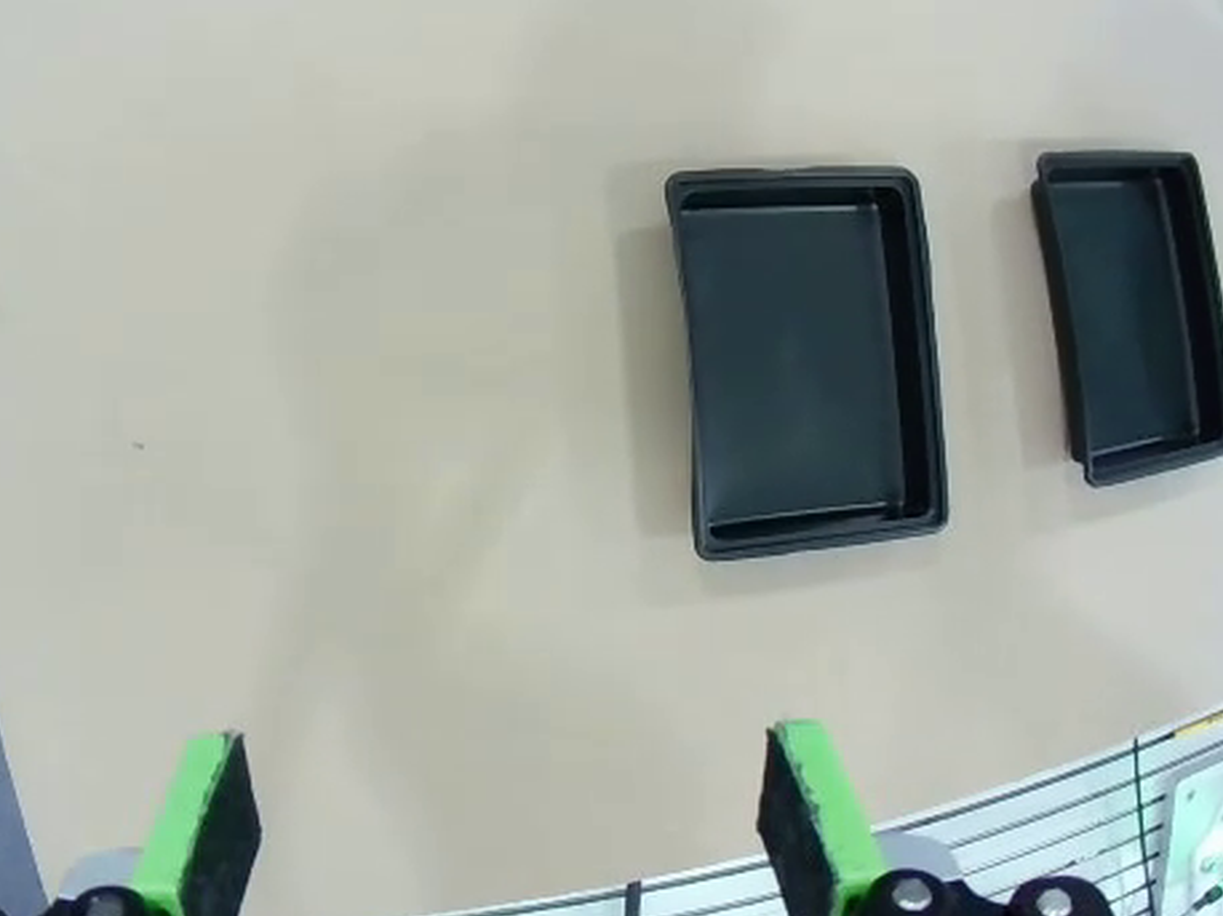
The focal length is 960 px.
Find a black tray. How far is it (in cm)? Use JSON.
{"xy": [807, 260], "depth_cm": 48.5}
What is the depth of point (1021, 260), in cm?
49.6
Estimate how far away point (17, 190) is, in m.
0.453
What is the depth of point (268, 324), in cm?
46.7
